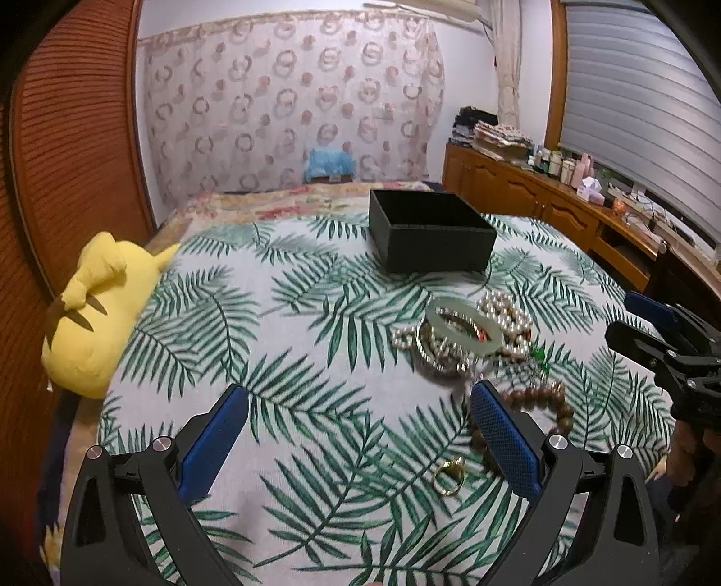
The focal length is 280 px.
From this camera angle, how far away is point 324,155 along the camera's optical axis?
1875mm

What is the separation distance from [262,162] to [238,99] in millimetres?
562

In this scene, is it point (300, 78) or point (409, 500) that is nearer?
point (409, 500)

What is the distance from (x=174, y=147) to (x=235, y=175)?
59.0cm

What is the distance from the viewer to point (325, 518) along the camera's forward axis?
12.4 cm

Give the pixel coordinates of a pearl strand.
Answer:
(509, 316)

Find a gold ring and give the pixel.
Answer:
(449, 478)

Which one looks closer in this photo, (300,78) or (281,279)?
(281,279)

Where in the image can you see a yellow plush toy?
[99, 316]

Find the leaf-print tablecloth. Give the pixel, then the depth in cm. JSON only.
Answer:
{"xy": [271, 316], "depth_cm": 24.6}

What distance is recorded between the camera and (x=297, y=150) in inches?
71.59

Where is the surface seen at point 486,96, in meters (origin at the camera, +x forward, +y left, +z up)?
(1.671, -1.073, 1.794)

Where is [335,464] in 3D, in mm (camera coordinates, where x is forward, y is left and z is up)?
(151, 15, -97)

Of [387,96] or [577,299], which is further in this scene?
[387,96]

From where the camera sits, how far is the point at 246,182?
186.1 centimetres

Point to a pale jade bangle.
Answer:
(433,316)

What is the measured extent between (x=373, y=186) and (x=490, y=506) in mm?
1517

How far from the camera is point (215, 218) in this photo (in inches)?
43.10

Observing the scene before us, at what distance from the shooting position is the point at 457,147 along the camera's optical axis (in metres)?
1.876

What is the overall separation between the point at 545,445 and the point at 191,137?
91.93 inches

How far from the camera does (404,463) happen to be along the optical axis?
0.500 feet

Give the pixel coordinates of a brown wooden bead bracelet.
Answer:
(536,397)

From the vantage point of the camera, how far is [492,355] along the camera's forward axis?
0.219 meters
